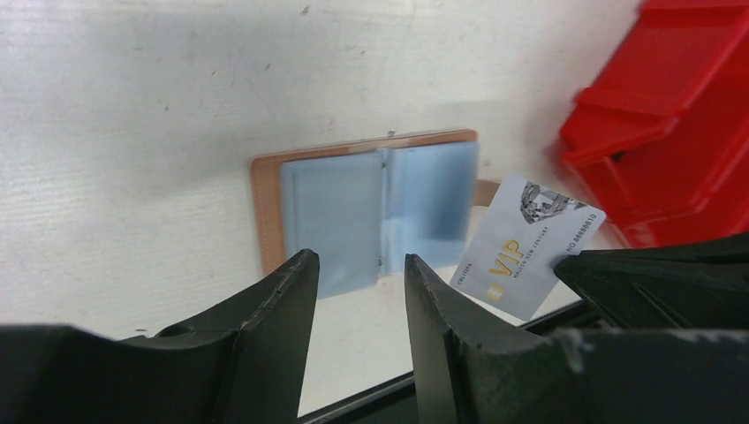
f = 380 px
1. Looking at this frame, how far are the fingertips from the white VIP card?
Around 11.2 centimetres.
